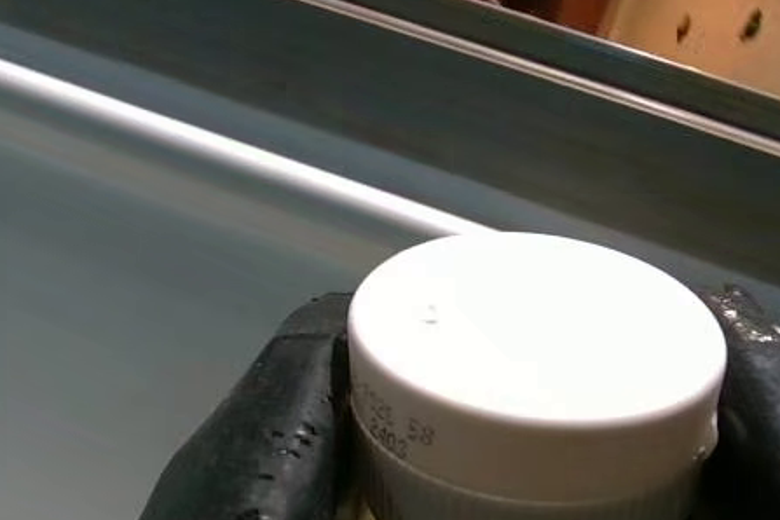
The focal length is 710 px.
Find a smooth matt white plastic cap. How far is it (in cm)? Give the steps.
Position in the image: (536, 374)
Endpoints: (355, 405), (714, 405)
Span in pixels = 714 - 355 = 359 px
Actual span ≈ 3.4 cm
Distance = focal length × actual span / span in pixels = 710 × 3.4 / 359 = 6.7 cm
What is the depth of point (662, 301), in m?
0.077
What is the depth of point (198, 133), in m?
0.148
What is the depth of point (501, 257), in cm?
8.4
